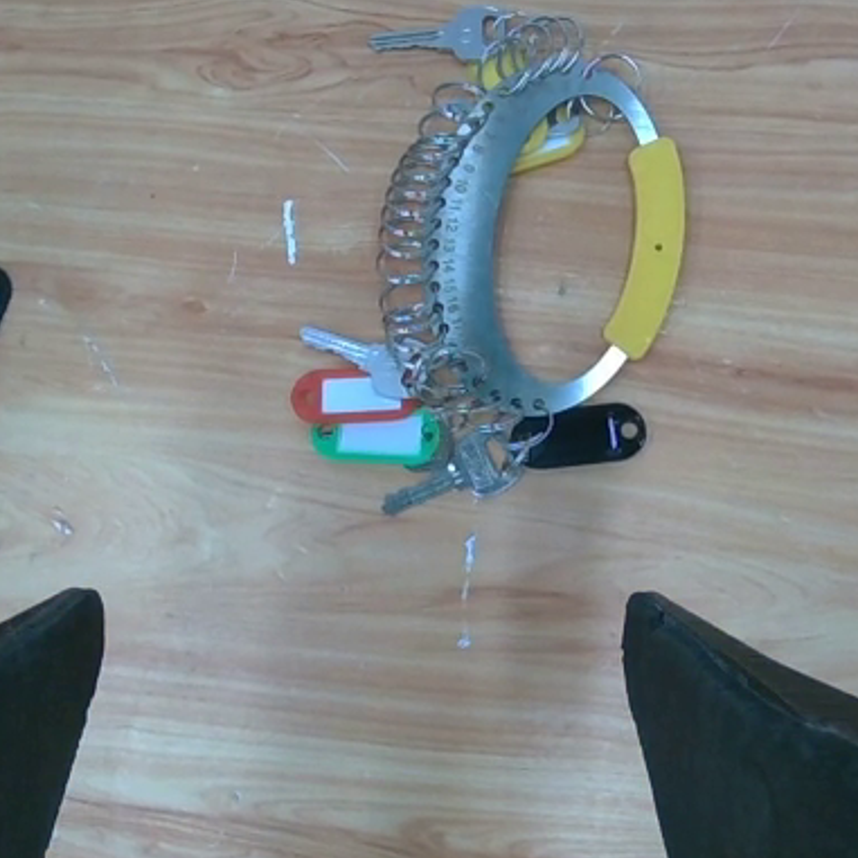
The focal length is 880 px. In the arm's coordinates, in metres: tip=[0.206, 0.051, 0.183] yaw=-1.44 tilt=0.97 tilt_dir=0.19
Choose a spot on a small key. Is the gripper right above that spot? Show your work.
Small key: pixel (465, 32)
Where the gripper would land: (425, 601)
Error right in the image ≈ 0.017 m
Error up in the image ≈ 0.220 m
Image right, in the arm's axes = (cos(yaw), sin(yaw)) = (cos(-1.44), sin(-1.44)) = (0.130, -0.991)
Image up, in the arm's axes = (-sin(yaw), cos(yaw)) = (0.991, 0.130)
Move = error right · image right + error up · image up = 0.017 · (0.130, -0.991) + 0.220 · (0.991, 0.130) = (0.220, 0.012) m
Goal = tip + move = (0.206, 0.051) + (0.220, 0.012) = (0.426, 0.063) m
Length of the move = √(0.220² + 0.012²) = 0.220 m
Lined up (within 0.02 m)? 0.220 ≥ 0.02, so no
